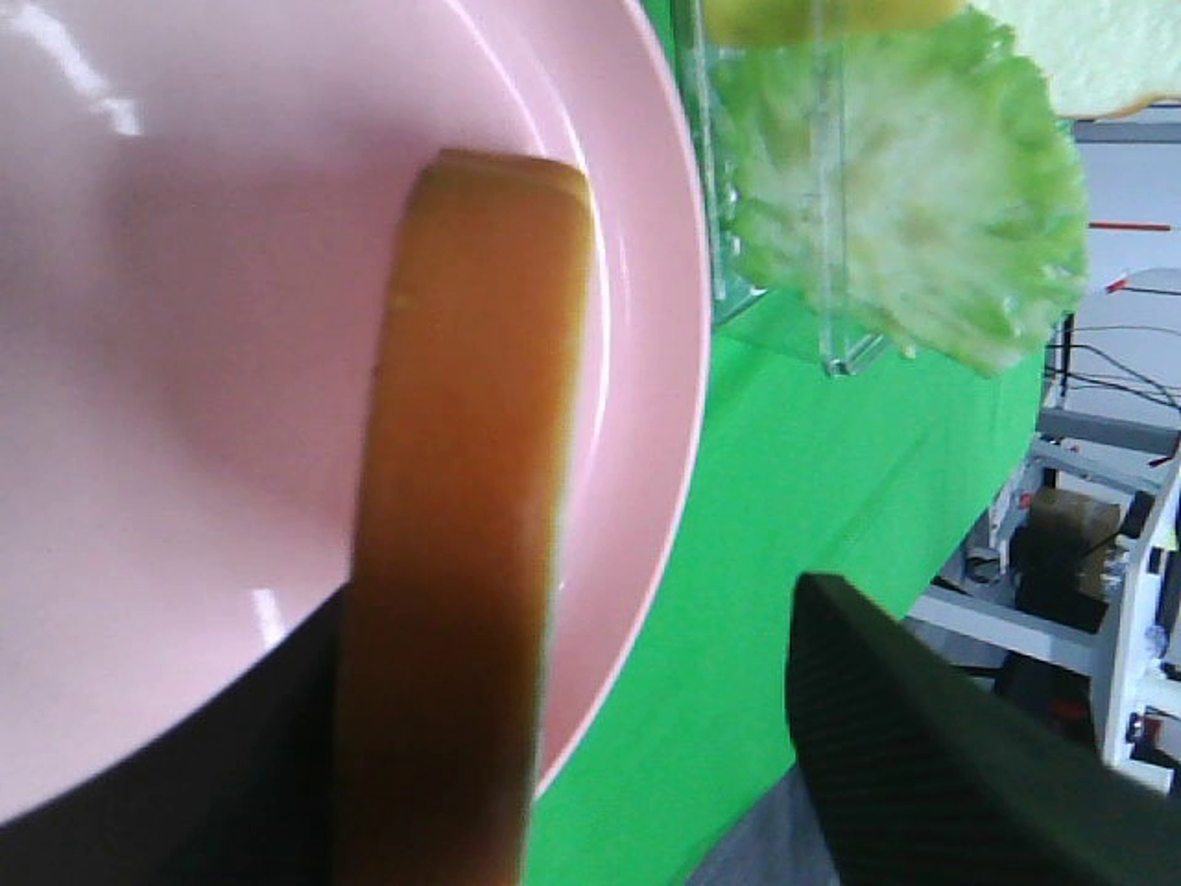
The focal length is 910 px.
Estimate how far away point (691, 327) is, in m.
0.234
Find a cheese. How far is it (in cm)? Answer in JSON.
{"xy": [482, 333], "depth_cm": 7.5}
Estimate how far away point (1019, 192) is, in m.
0.205
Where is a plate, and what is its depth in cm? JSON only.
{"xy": [211, 157], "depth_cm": 15.3}
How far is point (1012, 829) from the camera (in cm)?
6.5
